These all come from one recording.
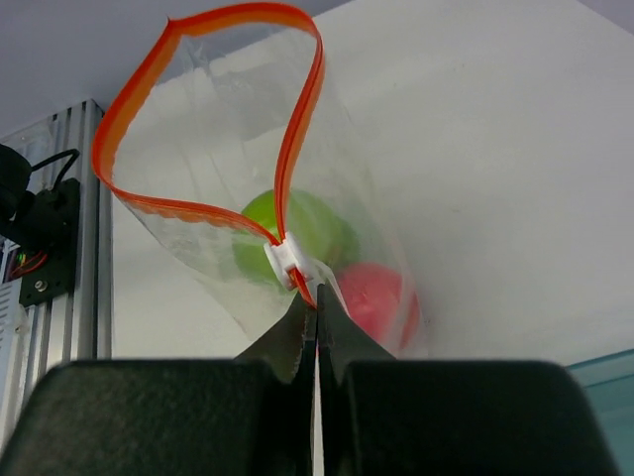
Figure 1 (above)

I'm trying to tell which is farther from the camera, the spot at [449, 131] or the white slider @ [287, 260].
the spot at [449, 131]
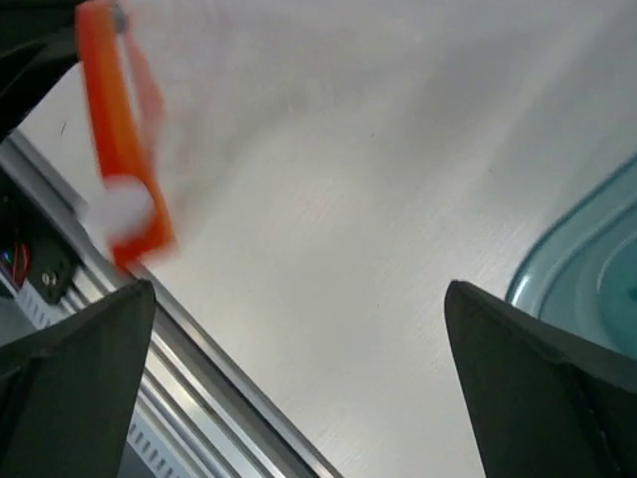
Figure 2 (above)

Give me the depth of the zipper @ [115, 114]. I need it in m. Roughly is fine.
approx. 0.16 meters
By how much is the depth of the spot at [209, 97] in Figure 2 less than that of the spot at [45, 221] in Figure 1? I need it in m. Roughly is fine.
0.11 meters
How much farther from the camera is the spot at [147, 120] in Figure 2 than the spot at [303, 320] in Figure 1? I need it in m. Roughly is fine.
0.31 meters
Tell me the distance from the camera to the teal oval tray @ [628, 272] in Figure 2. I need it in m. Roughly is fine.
approx. 0.27 meters
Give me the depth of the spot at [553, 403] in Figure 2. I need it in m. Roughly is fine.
approx. 0.09 meters
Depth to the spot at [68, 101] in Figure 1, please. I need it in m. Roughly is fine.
approx. 0.69 meters
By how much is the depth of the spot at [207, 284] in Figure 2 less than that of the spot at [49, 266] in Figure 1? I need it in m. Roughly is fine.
0.08 meters
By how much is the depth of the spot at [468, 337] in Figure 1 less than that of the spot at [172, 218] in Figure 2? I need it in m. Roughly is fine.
0.08 meters
